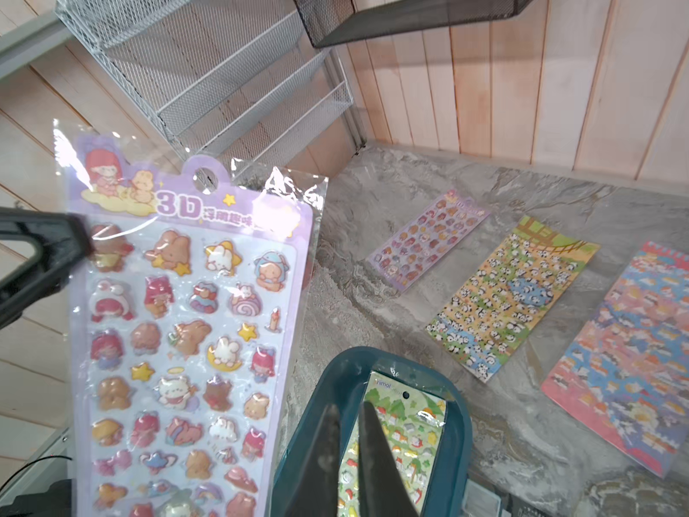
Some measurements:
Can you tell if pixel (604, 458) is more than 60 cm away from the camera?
No

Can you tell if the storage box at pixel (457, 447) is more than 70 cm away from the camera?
No

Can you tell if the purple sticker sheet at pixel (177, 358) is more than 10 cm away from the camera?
Yes

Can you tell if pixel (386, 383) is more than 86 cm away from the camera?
No

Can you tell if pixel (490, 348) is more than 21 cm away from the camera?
Yes

